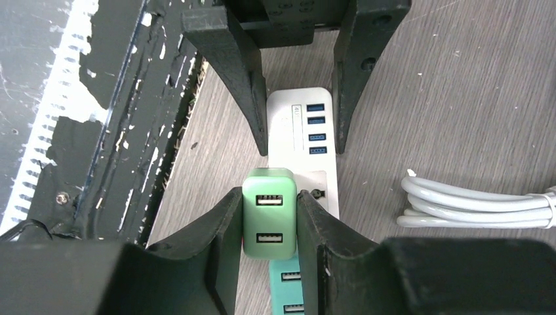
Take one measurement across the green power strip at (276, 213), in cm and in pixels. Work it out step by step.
Actual size ~ 2.4 cm
Opposite edges: (243, 213), (295, 213)
Size in the image = 295 - 243 = 52 px
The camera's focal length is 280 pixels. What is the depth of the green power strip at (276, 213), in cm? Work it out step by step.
Depth = focal length * actual size / size in the image = 280 * 2.4 / 52 = 12.9 cm
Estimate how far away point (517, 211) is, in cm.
17.7
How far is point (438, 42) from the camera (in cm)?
23.0
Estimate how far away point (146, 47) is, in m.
0.251
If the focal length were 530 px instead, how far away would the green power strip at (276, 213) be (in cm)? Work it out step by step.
Depth = focal length * actual size / size in the image = 530 * 2.4 / 52 = 24.5 cm
